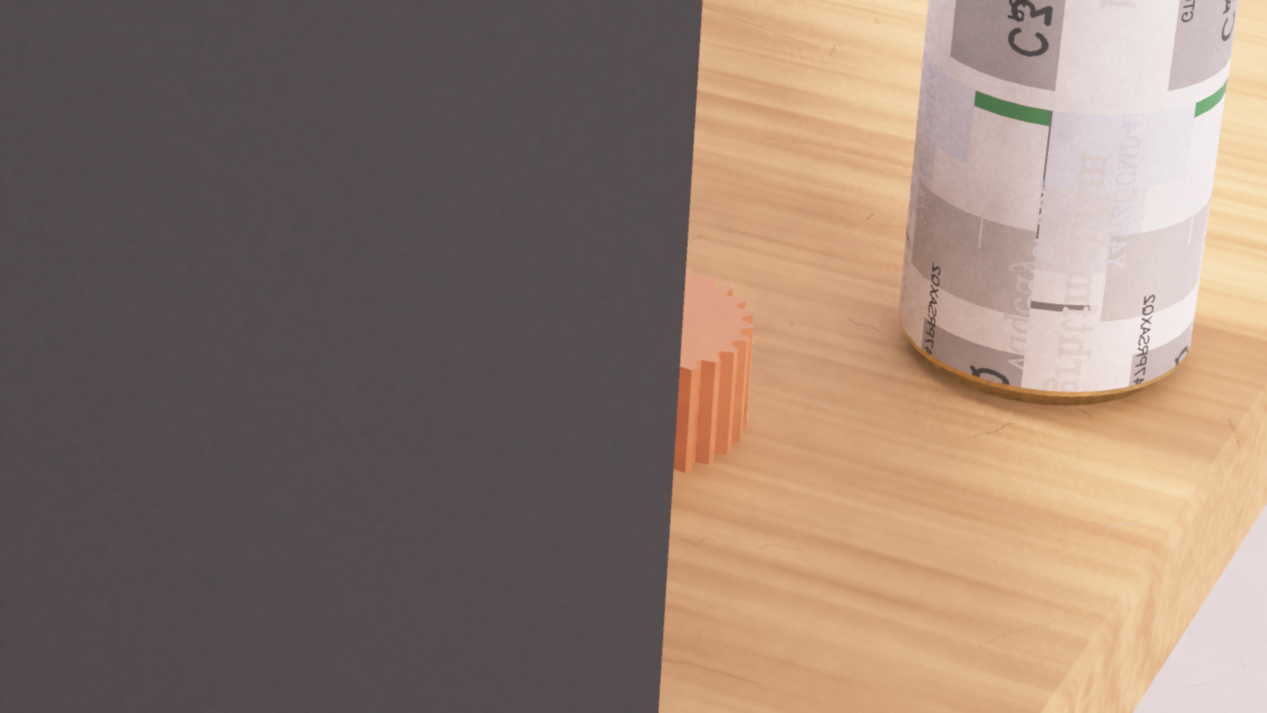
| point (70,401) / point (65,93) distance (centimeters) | 3 |
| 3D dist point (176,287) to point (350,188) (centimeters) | 2 |
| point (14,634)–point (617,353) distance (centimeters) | 7 |
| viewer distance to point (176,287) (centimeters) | 33 |
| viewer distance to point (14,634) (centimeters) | 35 |
